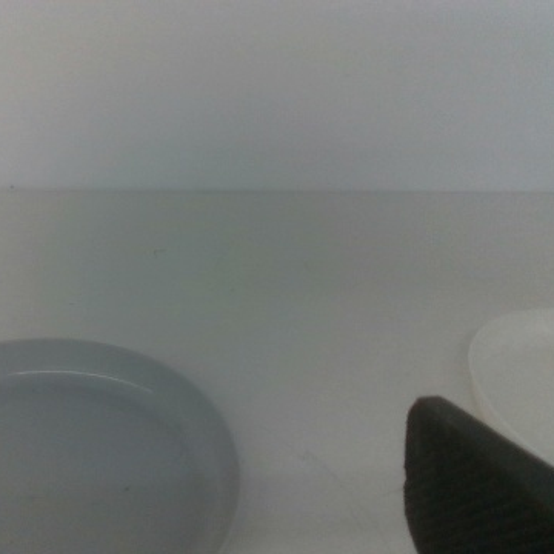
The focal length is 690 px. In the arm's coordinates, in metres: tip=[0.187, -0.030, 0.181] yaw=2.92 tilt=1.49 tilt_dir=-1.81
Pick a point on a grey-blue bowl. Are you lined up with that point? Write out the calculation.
Grey-blue bowl: at (34, 423)
Going straight down, the gripper lands: below the image
Gap right in the image ≈ -0.063 m
Gap up in the image ≈ 0.191 m
Image right, in the arm's axes = (cos(yaw), sin(yaw)) = (cos(2.92), sin(2.92)) = (-0.976, 0.220)
Image up, in the arm's axes = (-sin(yaw), cos(yaw)) = (-0.220, -0.976)
Move = gap right × image right + gap up × image up = -0.063 × (-0.976, 0.220) + 0.191 × (-0.220, -0.976) = (0.019, -0.200) m
Goal = tip + move = (0.187, -0.030) + (0.019, -0.200) = (0.206, -0.230) m
Distance to move = √(0.019² + (-0.200)²) = 0.201 m
Lined up (within 0.02 m)? 0.201 ≥ 0.02, so no
